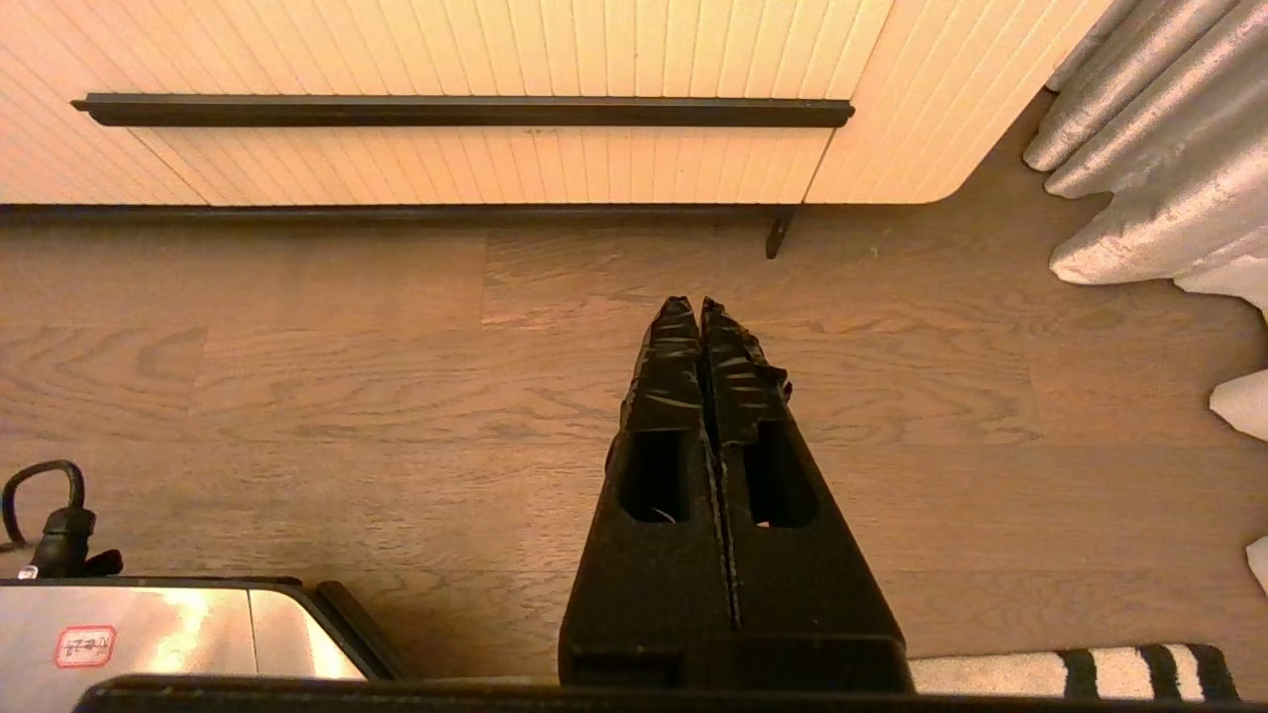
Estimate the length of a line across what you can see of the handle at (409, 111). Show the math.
Physical size ~ 60.3 cm
Edges: (76, 109), (851, 115)
Apparent size = sqrt((851 - 76)**2 + (115 - 109)**2) = 775 px
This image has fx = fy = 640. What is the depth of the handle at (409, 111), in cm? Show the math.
Distance from the camera = focal length * physical size / apparent size = 640 * 60.3 / 775 = 49.8 cm
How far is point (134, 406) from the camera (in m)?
0.710
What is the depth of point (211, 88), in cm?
49.0
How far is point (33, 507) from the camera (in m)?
0.668
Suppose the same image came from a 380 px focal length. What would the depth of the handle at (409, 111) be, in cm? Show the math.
Distance from the camera = focal length * physical size / apparent size = 380 * 60.3 / 775 = 29.6 cm
